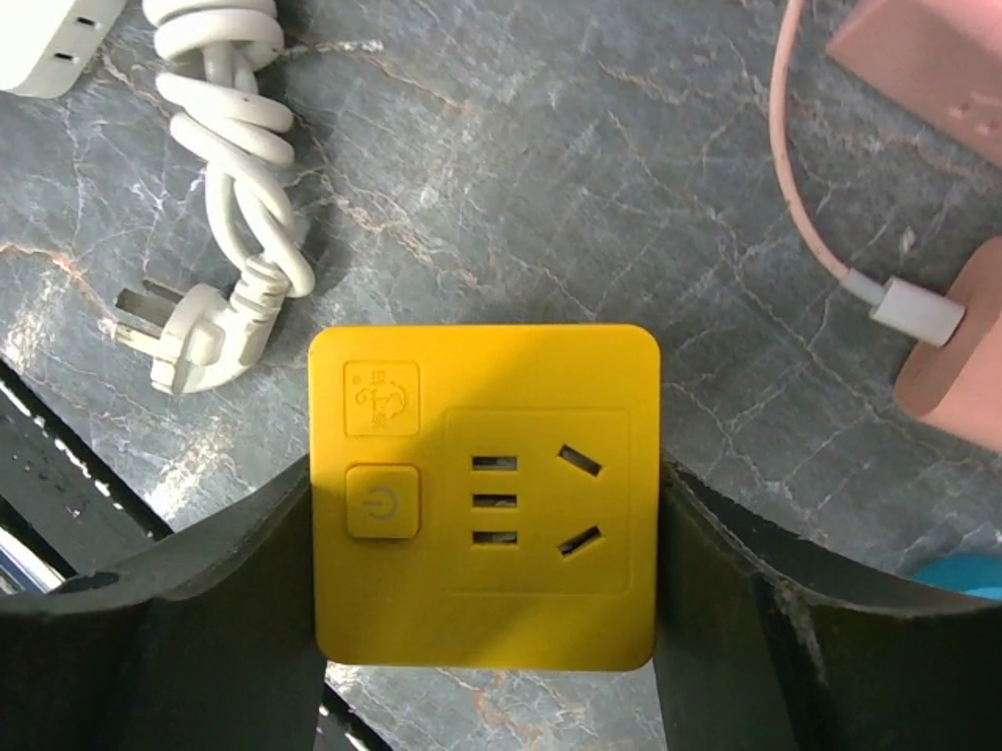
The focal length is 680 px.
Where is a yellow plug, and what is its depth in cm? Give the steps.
Pixel: (484, 423)
Endpoints: (313, 497), (656, 497)
Apparent size = 656 - 313 = 343 px
Actual size: about 5.7 cm
Depth = focal length * actual size / apparent size = 680 * 5.7 / 343 = 11.3 cm
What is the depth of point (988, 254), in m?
0.147
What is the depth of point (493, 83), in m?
0.173
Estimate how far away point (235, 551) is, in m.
0.086
